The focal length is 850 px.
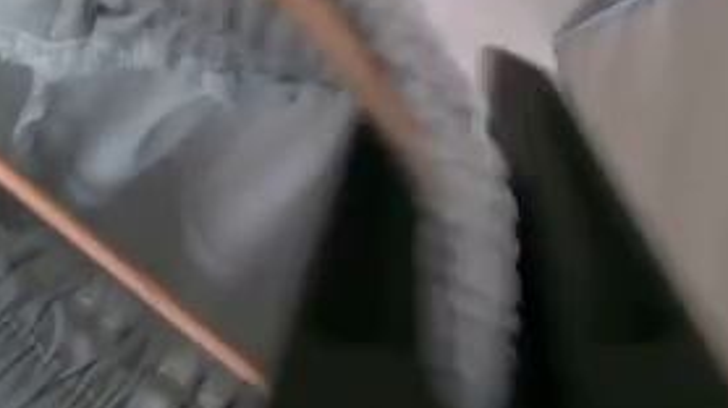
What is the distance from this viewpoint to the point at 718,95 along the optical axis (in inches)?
48.10

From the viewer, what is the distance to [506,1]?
135.1cm

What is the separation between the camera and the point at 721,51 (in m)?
1.217

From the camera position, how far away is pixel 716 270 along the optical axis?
48.59 inches

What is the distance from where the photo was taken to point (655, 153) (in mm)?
1321
